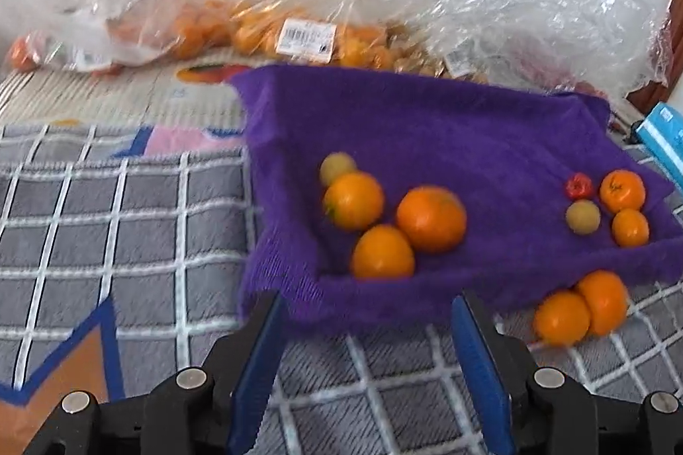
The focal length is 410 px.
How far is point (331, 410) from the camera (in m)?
0.159
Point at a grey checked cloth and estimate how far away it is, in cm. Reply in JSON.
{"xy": [21, 225], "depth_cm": 17.7}
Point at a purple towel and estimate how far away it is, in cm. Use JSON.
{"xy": [507, 151], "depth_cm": 34.4}
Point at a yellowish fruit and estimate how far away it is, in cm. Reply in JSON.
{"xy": [334, 165], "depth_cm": 24.5}
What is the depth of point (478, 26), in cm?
38.2
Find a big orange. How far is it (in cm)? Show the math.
Pixel: (433, 219)
Opposite edges: (411, 189), (454, 246)
Apparent size = sqrt((454 - 411)^2 + (246 - 189)^2) = 71 px
Actual size: about 4.1 cm
Distance from the camera = focal length * actual size / apparent size = 410 * 4.1 / 71 = 23.7 cm
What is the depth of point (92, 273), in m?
0.174
